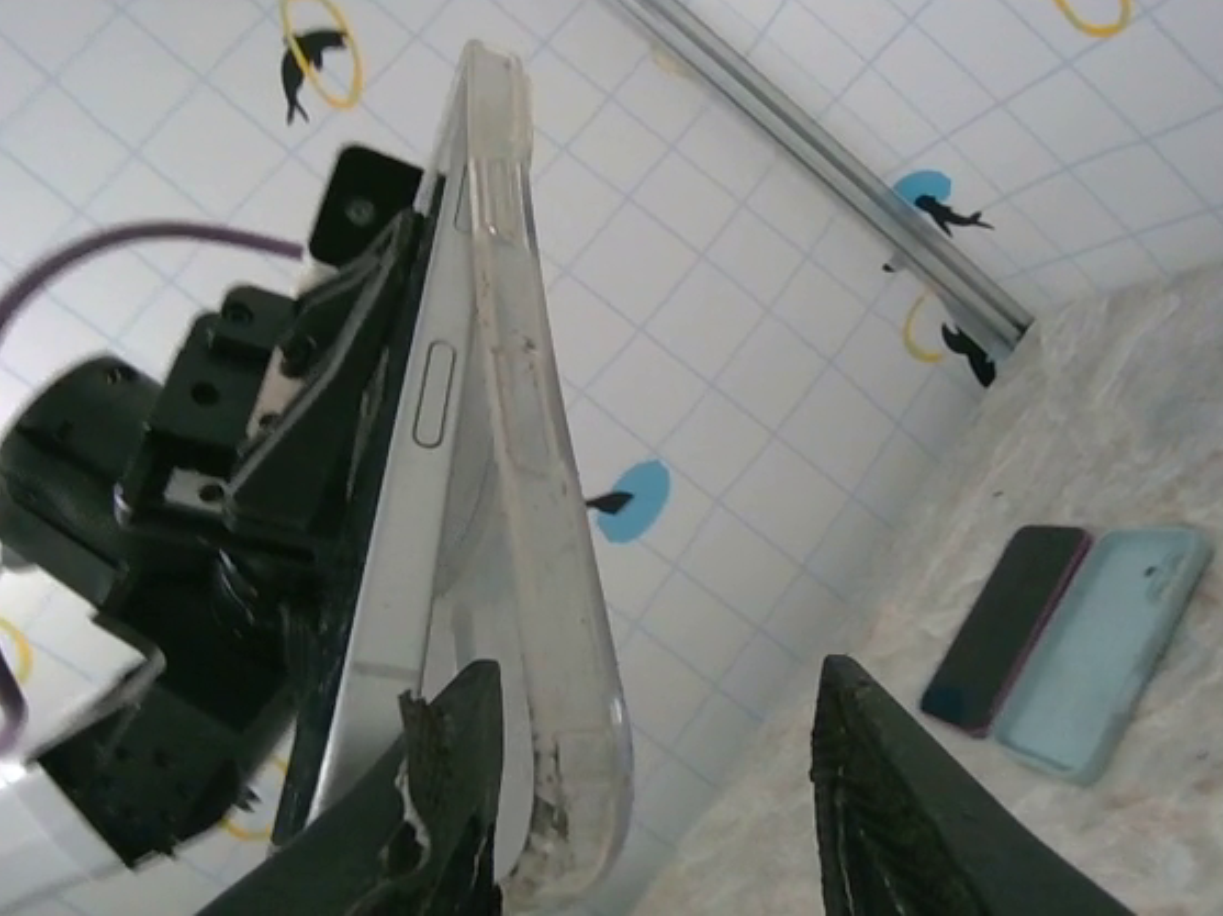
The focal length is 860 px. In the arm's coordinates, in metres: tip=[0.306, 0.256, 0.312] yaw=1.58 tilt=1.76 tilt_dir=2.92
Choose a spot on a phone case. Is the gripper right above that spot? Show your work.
Phone case: at (1066, 712)
Going straight down, the gripper lands: below the picture
Offset right in the picture ≈ -0.008 m
Offset up in the picture ≈ 0.340 m
Picture right, in the arm's axes = (cos(yaw), sin(yaw)) = (cos(1.58), sin(1.58)) = (-0.009, 1.000)
Picture up, in the arm's axes = (-sin(yaw), cos(yaw)) = (-1.000, -0.009)
Move = offset right · picture right + offset up · picture up = -0.008 · (-0.009, 1.000) + 0.340 · (-1.000, -0.009) = (-0.340, -0.011) m
Goal = tip + move = (0.306, 0.256) + (-0.340, -0.011) = (-0.034, 0.245) m
Length of the move = √((-0.340)² + (-0.011)²) = 0.340 m
Lined up (within 0.02 m)? 0.340 ≥ 0.02, so no
